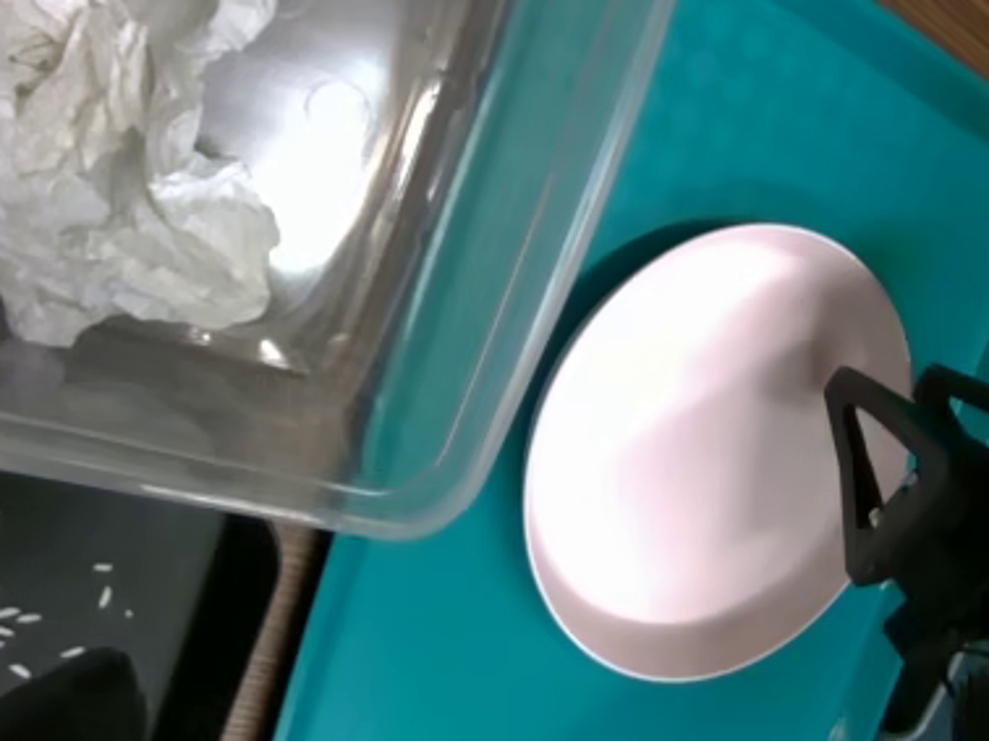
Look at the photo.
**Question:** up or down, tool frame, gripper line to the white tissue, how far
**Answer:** Up 6.3 cm.

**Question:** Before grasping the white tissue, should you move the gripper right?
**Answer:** No.

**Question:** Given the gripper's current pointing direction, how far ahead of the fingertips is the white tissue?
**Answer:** Around 11.8 cm.

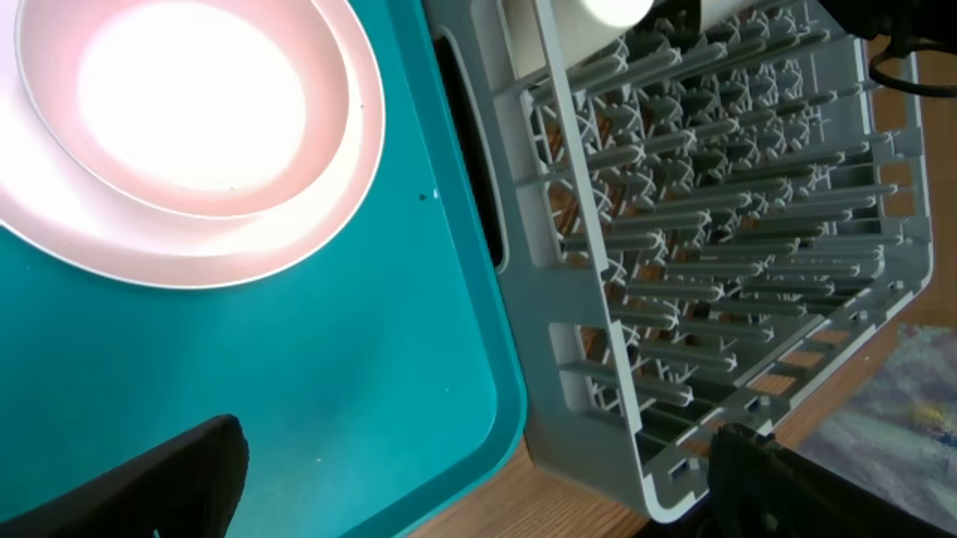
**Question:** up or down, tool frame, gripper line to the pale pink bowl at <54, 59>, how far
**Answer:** Up 6.2 cm.

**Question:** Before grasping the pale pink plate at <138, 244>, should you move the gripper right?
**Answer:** No.

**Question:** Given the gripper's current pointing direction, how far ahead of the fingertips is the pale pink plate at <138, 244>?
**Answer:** Around 13.8 cm.

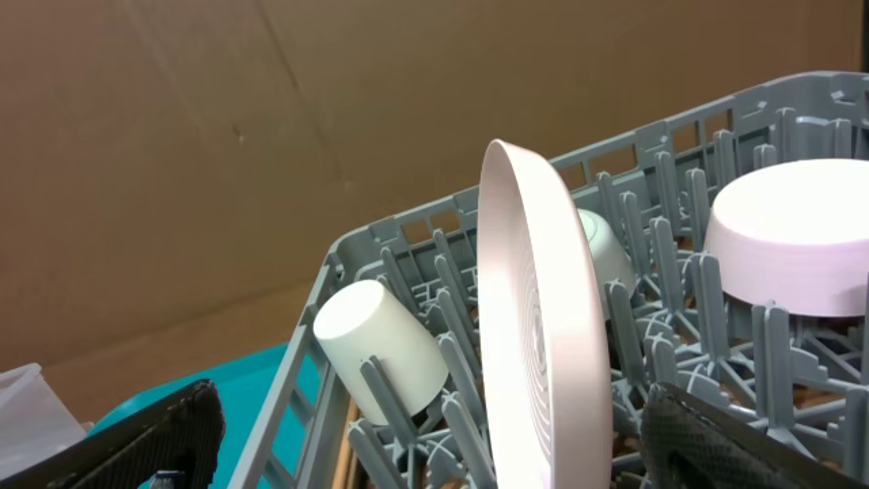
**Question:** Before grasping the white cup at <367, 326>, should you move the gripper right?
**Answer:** No.

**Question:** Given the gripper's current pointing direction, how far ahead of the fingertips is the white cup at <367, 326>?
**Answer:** Around 16.3 cm.

